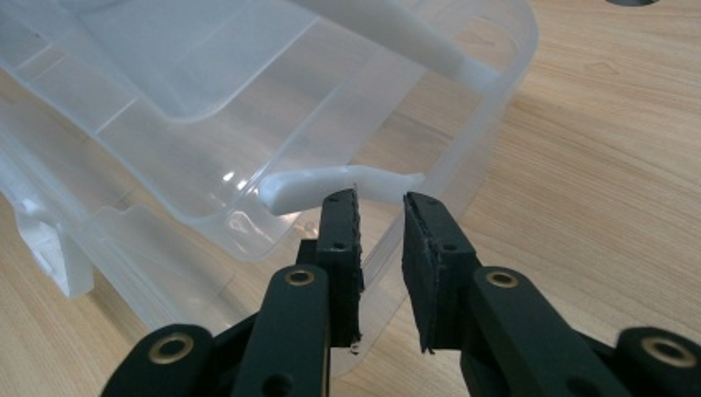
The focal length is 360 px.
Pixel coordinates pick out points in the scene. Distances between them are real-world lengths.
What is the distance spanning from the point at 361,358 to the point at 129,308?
0.150 m

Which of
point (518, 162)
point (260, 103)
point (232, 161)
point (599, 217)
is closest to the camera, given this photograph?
point (599, 217)

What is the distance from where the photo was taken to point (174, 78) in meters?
0.332

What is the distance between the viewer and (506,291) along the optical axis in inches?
2.62

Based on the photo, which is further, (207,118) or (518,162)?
(207,118)

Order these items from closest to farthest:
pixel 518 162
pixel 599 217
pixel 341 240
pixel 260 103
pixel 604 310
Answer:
pixel 341 240 < pixel 604 310 < pixel 599 217 < pixel 518 162 < pixel 260 103

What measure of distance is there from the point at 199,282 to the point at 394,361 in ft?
0.424

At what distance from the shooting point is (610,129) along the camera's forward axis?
228mm

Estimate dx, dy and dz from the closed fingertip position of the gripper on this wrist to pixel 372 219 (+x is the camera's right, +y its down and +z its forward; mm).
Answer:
(6, 7, 113)

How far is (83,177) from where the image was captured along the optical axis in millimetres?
291

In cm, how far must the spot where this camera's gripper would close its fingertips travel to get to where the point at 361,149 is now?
14.8

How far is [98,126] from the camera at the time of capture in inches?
12.62

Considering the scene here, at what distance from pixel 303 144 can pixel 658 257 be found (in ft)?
0.733

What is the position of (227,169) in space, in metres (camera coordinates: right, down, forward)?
(-0.092, -0.022, 0.271)

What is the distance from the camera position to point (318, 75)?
30.1cm

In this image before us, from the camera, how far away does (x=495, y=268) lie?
7.4 centimetres

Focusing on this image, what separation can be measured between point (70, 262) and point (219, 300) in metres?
0.079

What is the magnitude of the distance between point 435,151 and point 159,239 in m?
0.199

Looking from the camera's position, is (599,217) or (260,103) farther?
(260,103)

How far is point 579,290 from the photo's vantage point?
18.4 cm

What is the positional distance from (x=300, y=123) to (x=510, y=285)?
0.234 m

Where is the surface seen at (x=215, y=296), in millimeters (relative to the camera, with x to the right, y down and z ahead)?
(-82, 60, 219)

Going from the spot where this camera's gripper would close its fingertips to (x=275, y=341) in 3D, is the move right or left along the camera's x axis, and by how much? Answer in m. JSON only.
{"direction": "left", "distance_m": 0.020}

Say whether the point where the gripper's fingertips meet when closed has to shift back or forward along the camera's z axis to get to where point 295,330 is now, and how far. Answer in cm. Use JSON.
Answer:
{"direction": "back", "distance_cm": 5.5}

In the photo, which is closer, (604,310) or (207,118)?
(604,310)

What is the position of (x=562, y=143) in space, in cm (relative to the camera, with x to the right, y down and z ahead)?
(13.7, -3.5, 22.9)

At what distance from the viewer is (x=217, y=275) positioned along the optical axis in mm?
227
